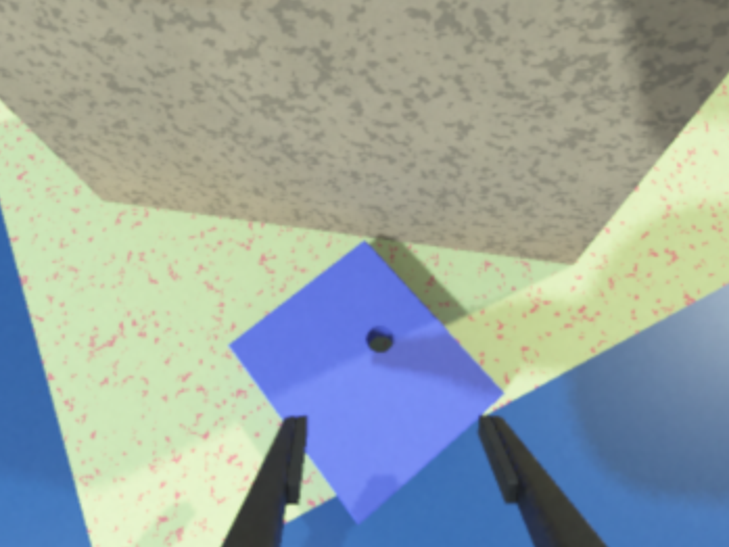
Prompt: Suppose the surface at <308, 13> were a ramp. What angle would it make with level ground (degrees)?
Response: 90

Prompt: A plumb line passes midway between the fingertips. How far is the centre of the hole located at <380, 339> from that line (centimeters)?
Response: 2.6

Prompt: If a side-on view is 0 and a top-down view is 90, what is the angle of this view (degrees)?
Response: 69

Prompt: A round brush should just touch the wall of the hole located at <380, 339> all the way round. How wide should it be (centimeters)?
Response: 0.8

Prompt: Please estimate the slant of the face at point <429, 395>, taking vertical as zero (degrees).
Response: 90

